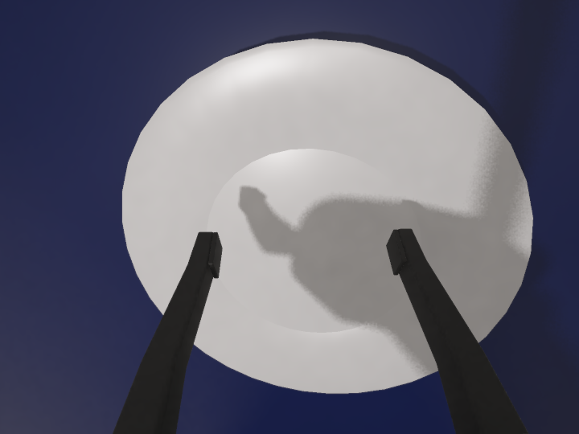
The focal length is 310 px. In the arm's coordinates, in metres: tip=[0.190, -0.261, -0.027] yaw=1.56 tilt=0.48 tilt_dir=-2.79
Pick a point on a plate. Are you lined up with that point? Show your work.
Plate: at (326, 210)
Going straight down, the gripper lands at: (311, 210)
Error right in the image ≈ 0.009 m
Error up in the image ≈ 0.001 m
Image right, in the arm's axes = (cos(yaw), sin(yaw)) = (cos(1.56), sin(1.56)) = (0.011, 1.000)
Image up, in the arm's axes = (-sin(yaw), cos(yaw)) = (-1.000, 0.011)
Move = error right × image right + error up × image up = 0.009 × (0.011, 1.000) + 0.001 × (-1.000, 0.011) = (-0.001, 0.009) m
Goal = tip + move = (0.190, -0.261) + (-0.001, 0.009) = (0.189, -0.252) m
Length of the move = √((-0.001)² + 0.009²) = 0.009 m
Lined up (within 0.02 m)? 0.009 < 0.02, so yes
